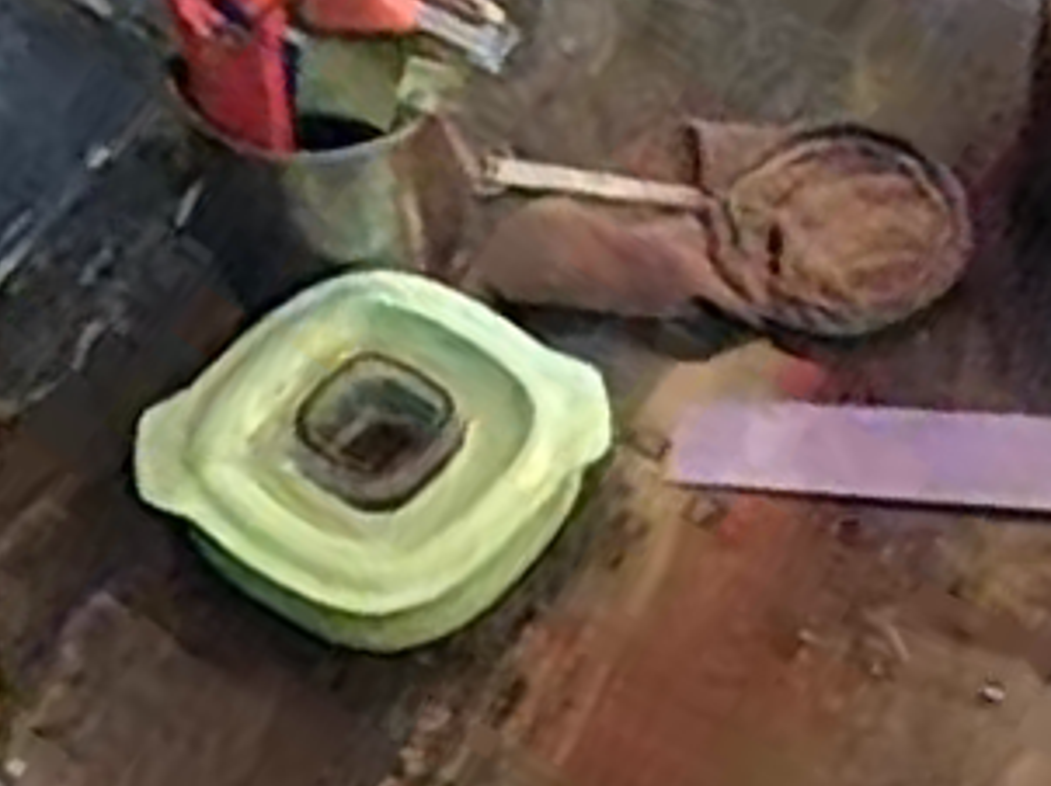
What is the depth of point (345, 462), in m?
0.736
